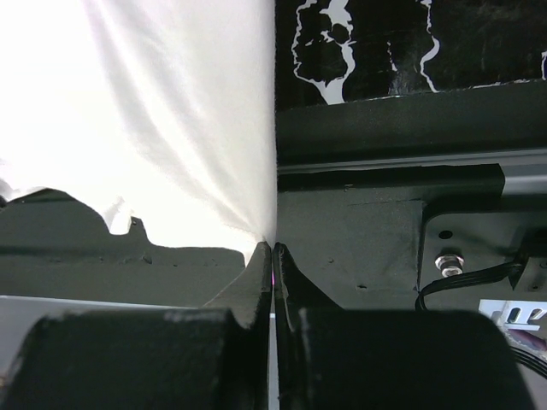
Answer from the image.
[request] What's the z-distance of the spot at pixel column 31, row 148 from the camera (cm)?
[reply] ~19.0 cm
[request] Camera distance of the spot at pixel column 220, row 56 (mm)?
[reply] ~127 mm
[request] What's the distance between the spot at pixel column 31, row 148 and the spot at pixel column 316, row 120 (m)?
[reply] ~0.164 m
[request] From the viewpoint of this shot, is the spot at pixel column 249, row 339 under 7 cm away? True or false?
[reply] True
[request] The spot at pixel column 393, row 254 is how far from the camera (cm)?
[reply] ~18.9 cm
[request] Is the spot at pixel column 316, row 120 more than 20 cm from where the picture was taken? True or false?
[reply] False
